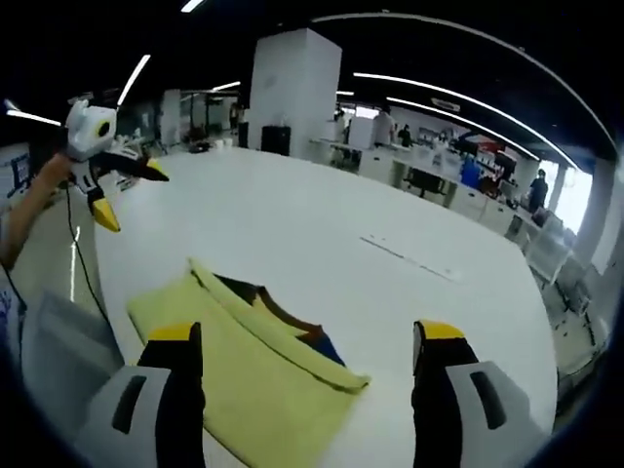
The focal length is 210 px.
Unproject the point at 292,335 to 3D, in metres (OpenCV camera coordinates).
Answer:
(-0.022, 0.146, 0.273)

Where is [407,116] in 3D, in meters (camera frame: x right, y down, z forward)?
(3.031, -3.637, 5.074)

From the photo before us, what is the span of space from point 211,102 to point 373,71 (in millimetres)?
4557

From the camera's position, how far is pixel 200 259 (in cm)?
39.0

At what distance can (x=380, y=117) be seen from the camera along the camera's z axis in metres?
3.319

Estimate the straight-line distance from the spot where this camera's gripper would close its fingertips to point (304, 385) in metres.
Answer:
0.155

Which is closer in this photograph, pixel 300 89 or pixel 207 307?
pixel 207 307

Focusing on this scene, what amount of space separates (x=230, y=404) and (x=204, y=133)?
649.9 cm

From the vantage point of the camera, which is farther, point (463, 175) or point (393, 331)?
point (463, 175)

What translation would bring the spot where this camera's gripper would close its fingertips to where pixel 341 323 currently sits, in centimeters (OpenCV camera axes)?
(4.2, 8.6, 17.8)

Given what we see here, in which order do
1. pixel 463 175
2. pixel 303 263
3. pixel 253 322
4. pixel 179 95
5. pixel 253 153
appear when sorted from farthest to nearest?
pixel 179 95
pixel 463 175
pixel 253 153
pixel 303 263
pixel 253 322

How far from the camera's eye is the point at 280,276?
1.258 ft

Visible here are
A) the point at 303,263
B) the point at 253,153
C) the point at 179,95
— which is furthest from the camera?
the point at 179,95

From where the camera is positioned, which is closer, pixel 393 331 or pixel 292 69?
pixel 393 331

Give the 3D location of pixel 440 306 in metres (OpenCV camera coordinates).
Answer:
(0.268, 0.146, 0.340)

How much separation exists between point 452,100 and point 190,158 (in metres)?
6.063

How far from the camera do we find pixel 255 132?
2982 millimetres

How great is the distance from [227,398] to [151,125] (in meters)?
6.228

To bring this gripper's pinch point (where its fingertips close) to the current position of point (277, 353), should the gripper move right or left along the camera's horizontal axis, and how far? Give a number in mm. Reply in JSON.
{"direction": "left", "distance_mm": 53}

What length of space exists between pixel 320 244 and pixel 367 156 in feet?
6.802

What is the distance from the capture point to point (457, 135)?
434.0 centimetres

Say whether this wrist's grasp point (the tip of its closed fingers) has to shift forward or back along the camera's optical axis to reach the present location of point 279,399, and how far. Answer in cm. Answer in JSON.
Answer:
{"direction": "forward", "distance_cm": 5.8}

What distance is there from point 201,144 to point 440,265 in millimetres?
1745

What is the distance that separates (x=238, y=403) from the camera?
0.563ft

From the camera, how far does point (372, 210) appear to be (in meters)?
0.709

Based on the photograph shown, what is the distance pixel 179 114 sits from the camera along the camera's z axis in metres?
4.226

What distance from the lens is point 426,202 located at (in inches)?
35.07
